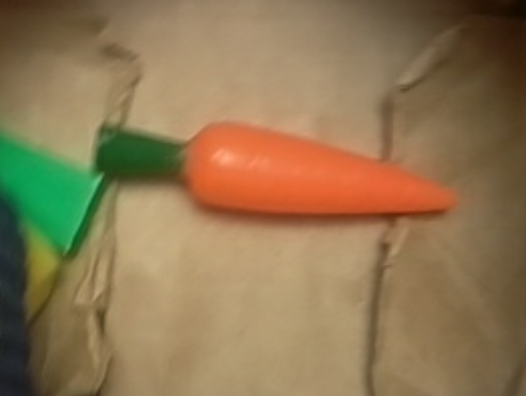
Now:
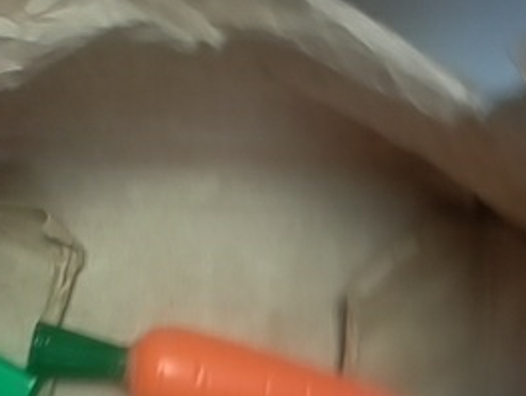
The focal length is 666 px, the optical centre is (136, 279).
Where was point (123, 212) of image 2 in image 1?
[175, 24]
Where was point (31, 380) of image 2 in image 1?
[96, 179]
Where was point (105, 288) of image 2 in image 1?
[161, 96]
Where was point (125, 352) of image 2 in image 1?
[182, 148]
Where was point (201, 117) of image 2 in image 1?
out of view
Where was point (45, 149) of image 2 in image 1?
out of view
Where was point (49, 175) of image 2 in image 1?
out of view
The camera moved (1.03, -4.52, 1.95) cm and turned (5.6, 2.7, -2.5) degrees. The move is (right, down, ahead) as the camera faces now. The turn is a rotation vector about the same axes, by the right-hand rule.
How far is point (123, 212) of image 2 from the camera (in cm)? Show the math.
In image 1: (175, 24)
Lens distortion: small
With the camera's turn undone = (175, 24) rotated by (-5.6, -2.7, 2.5) degrees = (152, 98)
Parallax in y = 98 - 212 = -114 px
Pixels from centre = 98 - 279 = -181 px
Depth = (focal length * move down - pixels from centre * move ahead) / parallax = (666 * (-4.52) - (-181) * 1.95) / (-114) = (-3010.32 - (-352.95)) / (-114) = -2657.37 / (-114) = 23.3 cm
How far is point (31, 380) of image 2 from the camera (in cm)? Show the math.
In image 1: (96, 179)
Lens distortion: small
With the camera's turn undone = (96, 179) rotated by (-5.6, -2.7, 2.5) degrees = (68, 242)
Parallax in y = 242 - 380 = -138 px
Pixels from centre = 242 - 279 = -37 px
Depth = (focal length * move down - pixels from centre * move ahead) / parallax = (666 * (-4.52) - (-37) * 1.95) / (-138) = (-3010.32 - (-72.15)) / (-138) = -2938.17 / (-138) = 21.3 cm
